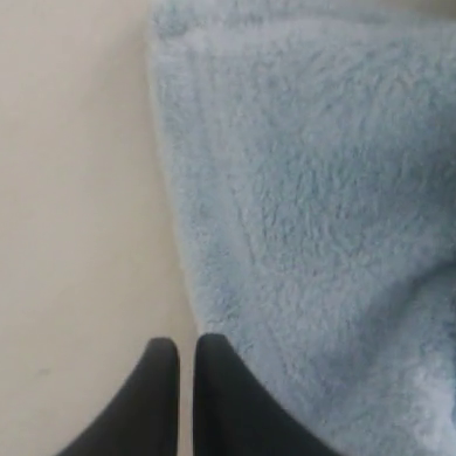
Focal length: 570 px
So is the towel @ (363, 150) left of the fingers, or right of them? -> Right.
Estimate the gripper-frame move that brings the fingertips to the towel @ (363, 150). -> Right by 4.6 cm / up by 4.3 cm / forward by 5.3 cm.
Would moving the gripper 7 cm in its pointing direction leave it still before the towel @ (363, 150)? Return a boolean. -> False
